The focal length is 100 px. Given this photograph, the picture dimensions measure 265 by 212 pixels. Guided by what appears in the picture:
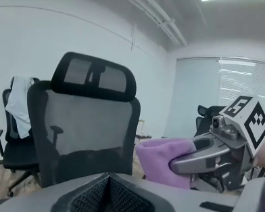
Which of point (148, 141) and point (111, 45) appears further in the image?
point (111, 45)

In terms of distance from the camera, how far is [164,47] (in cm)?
277.2

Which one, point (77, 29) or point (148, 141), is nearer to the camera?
point (148, 141)

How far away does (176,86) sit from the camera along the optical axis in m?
2.638

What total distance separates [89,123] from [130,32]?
84.89 inches

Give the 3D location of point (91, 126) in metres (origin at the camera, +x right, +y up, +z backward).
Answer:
(-0.169, -0.083, -0.396)

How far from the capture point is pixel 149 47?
231.9 cm

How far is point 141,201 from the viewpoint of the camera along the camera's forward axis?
5.7cm

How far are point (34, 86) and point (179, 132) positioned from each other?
269.9 centimetres

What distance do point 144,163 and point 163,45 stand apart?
3228mm

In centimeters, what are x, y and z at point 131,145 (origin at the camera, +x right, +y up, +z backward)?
(0.0, -19.8, -50.1)

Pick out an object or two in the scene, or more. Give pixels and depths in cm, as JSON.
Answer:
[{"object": "cloth", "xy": [161, 160], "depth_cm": 16.3}]

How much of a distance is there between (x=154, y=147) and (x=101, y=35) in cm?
182.9

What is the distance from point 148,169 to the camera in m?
0.164

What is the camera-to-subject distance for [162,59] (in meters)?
2.712

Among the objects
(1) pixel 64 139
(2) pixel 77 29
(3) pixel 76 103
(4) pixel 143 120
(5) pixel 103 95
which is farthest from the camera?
(4) pixel 143 120

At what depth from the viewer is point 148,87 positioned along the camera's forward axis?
2.339 m

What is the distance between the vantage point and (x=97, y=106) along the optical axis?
429 mm
